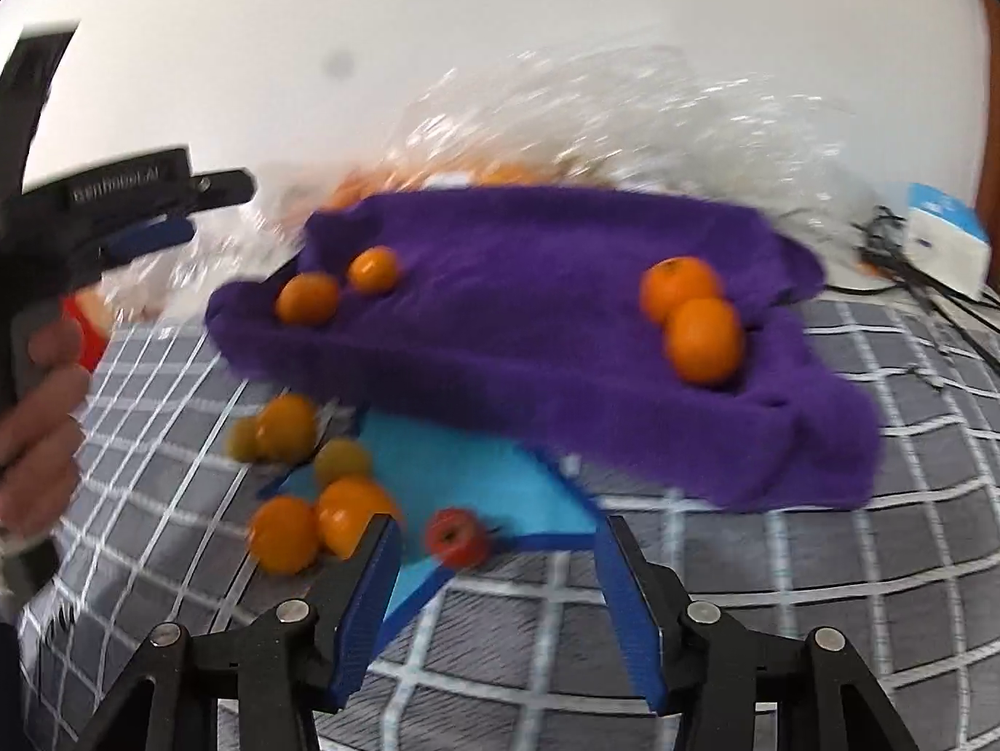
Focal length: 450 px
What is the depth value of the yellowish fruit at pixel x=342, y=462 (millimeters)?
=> 178 millimeters
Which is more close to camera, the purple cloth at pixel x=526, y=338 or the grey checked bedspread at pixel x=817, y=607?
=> the grey checked bedspread
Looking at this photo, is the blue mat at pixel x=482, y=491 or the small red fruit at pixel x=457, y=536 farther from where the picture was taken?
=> the blue mat
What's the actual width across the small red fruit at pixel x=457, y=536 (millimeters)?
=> 25 millimeters
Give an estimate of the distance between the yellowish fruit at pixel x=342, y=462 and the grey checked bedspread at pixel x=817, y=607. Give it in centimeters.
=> 19.5 centimeters
